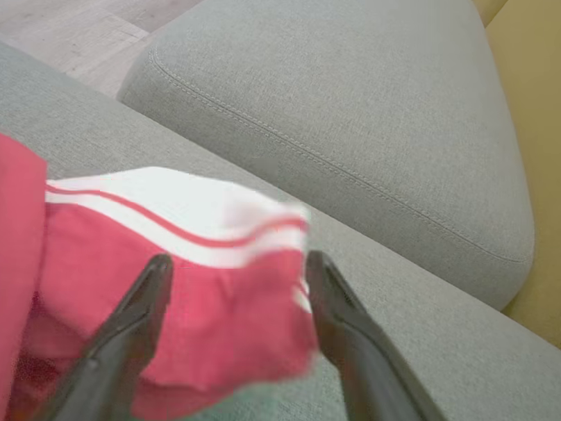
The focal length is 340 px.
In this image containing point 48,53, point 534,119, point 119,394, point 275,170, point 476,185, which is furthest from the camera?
point 48,53

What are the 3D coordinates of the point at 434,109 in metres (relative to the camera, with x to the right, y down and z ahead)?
(0.201, -0.132, 0.489)

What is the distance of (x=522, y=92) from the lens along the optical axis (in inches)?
29.11

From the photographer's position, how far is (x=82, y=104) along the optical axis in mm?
249

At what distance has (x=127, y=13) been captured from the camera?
3.353 feet

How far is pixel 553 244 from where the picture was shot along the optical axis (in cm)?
46.5

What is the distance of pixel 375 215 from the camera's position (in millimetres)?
393

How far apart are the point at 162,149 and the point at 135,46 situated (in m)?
0.860

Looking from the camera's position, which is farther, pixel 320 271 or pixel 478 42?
pixel 478 42

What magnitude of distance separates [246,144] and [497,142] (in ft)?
1.224

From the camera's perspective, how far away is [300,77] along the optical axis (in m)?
0.416

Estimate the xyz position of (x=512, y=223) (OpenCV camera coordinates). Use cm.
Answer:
(27.1, 1.6, 43.4)

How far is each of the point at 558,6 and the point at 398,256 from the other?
33.45 inches

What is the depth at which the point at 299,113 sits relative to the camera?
0.390 meters

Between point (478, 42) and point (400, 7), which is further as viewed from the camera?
point (478, 42)

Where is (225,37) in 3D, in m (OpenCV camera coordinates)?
(-0.067, -0.207, 0.416)

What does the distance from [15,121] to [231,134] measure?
212 millimetres

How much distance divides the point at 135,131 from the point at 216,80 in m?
0.156

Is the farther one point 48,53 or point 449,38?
point 48,53

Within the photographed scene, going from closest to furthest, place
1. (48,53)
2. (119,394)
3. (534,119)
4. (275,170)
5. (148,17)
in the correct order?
1. (119,394)
2. (275,170)
3. (534,119)
4. (48,53)
5. (148,17)

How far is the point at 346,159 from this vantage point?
1.273 feet

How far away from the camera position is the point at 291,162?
383mm

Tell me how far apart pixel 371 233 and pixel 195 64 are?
27.2 cm
